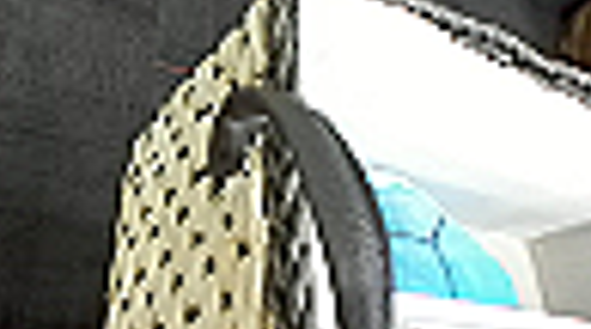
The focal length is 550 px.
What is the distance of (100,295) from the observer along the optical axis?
79.9 centimetres

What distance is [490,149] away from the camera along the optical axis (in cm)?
37.7

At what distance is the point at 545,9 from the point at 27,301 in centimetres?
182.9

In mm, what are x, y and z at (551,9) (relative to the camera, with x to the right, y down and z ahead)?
(866, -532, 1939)

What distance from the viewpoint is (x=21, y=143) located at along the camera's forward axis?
2.549ft

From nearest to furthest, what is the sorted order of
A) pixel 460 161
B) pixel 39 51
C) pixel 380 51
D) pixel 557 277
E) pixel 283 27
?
1. pixel 283 27
2. pixel 380 51
3. pixel 460 161
4. pixel 557 277
5. pixel 39 51

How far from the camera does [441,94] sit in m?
0.327

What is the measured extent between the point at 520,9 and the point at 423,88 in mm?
1683

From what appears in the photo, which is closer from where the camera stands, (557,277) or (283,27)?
(283,27)

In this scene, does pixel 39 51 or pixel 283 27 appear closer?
pixel 283 27

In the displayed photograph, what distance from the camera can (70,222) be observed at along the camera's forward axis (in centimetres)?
79.9

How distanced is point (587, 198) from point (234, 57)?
308mm

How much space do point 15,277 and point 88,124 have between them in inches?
10.14

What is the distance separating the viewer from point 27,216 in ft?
2.499

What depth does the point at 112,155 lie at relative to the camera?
86.4 centimetres

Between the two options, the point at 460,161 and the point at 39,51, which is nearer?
the point at 460,161

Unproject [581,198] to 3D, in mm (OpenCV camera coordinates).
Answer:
(207, 24, 423)

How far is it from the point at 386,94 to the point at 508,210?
0.181m

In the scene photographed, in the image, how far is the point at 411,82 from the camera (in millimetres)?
316

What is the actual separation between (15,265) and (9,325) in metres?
0.082

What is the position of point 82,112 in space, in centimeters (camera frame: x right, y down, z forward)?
(-34.3, -8.3, 84.7)

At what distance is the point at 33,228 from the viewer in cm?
76.4

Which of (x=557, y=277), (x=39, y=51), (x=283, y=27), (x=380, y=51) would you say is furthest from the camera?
(x=39, y=51)
